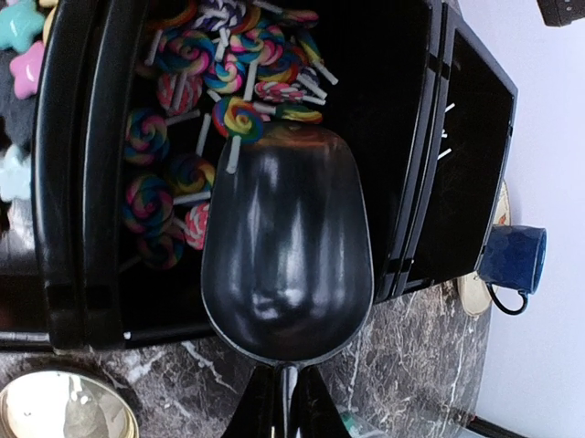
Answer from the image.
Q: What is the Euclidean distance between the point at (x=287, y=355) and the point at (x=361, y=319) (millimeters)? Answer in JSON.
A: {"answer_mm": 27}
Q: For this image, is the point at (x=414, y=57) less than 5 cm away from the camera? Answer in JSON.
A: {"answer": false}
